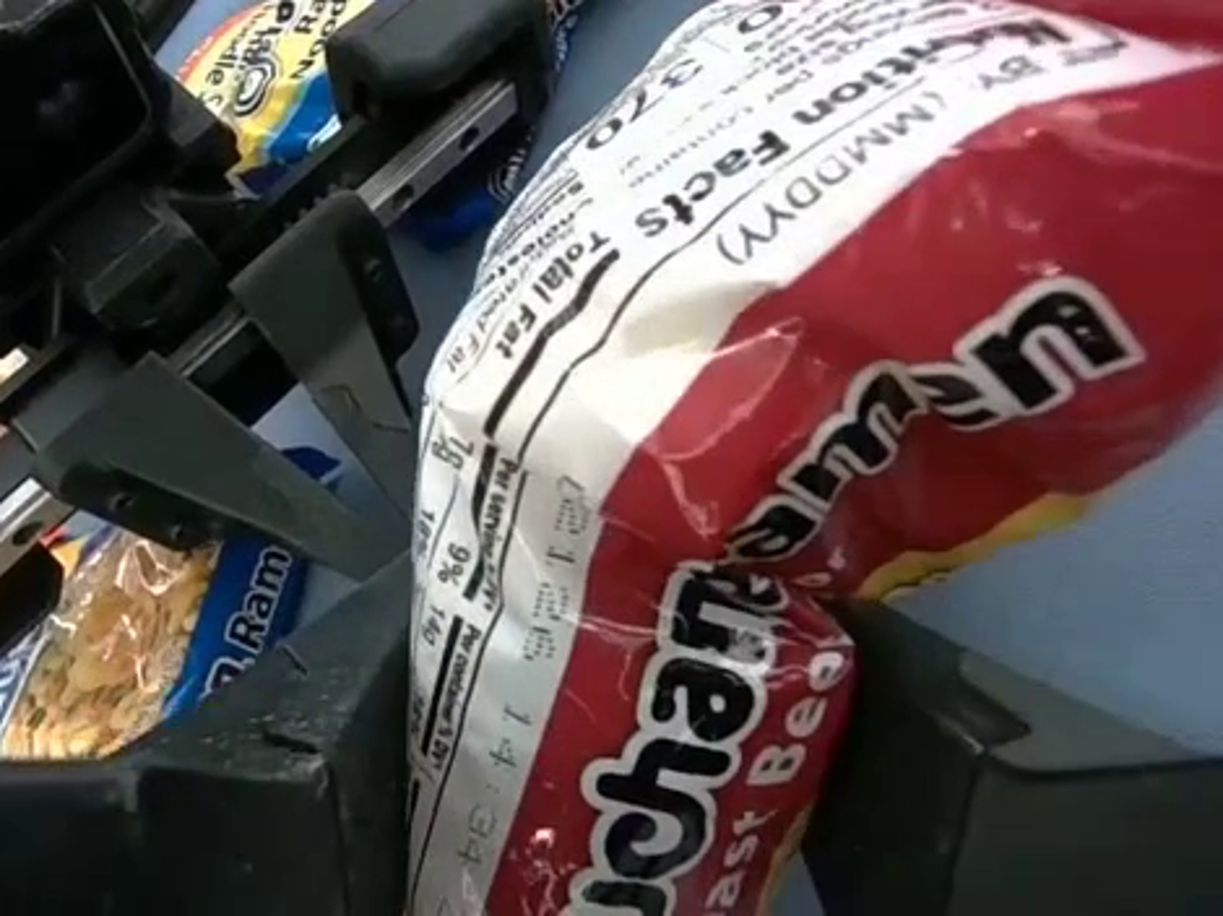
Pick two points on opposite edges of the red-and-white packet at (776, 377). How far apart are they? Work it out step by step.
Physical span ≈ 5.4 cm
Endpoints: (555, 158), (962, 560)
Apparent span = √((962 − 555)² + (560 − 158)²) = 572 px
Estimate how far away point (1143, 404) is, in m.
0.064
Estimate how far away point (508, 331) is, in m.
0.076
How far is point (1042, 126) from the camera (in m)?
0.058
